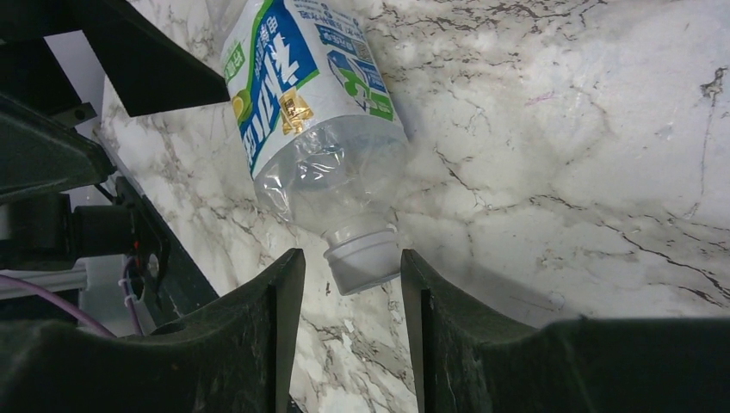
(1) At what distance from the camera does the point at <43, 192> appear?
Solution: About 13.6 cm.
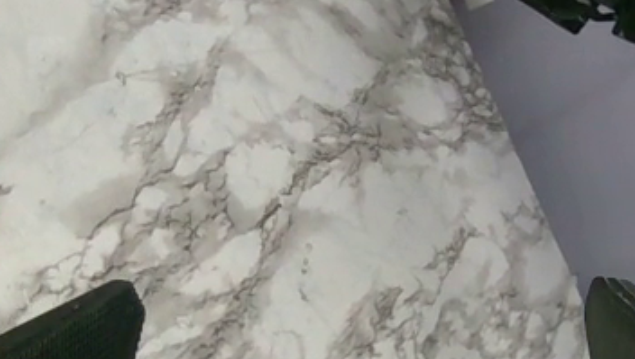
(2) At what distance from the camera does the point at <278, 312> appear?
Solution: About 50.0 cm.
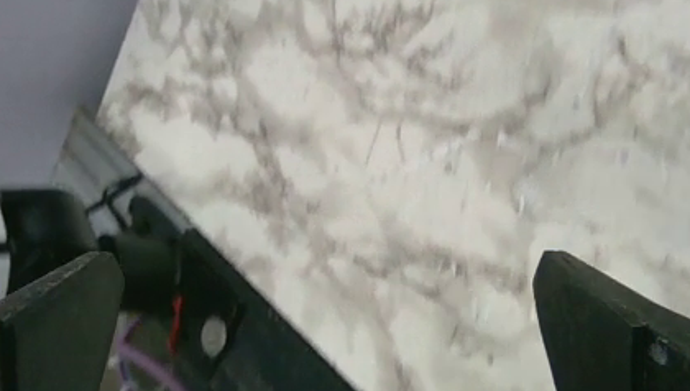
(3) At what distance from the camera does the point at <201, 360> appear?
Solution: About 55.0 cm.
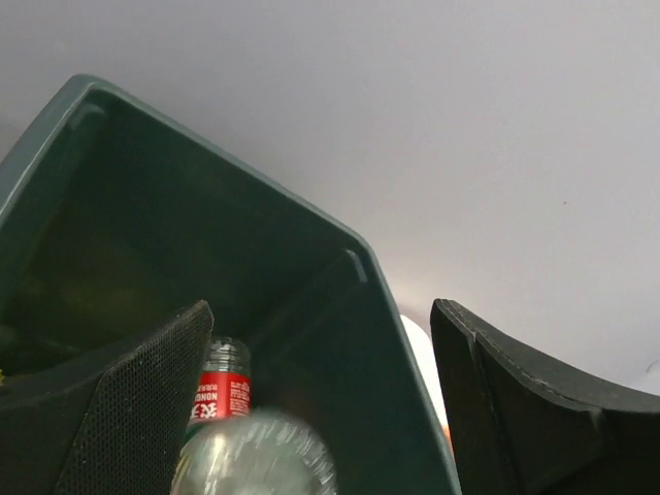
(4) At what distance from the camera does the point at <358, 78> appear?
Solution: About 38.8 cm.
